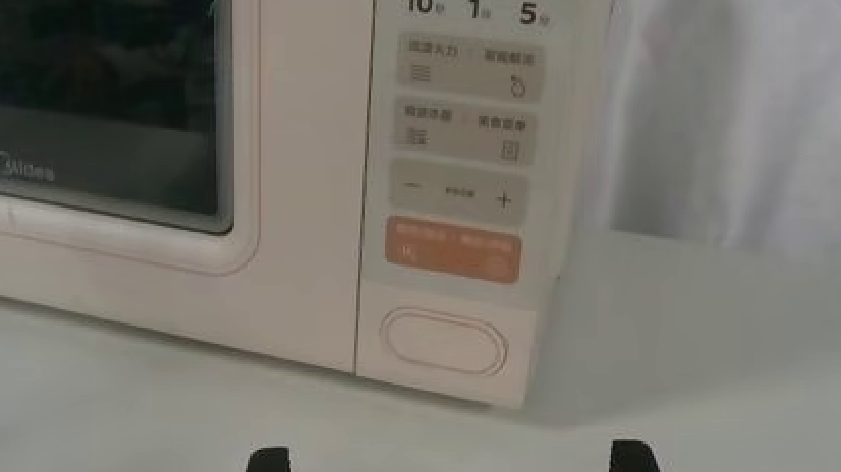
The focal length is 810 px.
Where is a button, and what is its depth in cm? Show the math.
Location: (446, 336)
Endpoints: (381, 330), (505, 353)
Size in the image = √((505 − 381)² + (353 − 330)²) = 126 px
True size ≈ 5.8 cm
Distance = focal length × true size / size in the image = 810 × 5.8 / 126 = 37.3 cm
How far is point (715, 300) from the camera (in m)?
0.512
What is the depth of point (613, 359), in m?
0.440
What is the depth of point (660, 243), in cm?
58.9
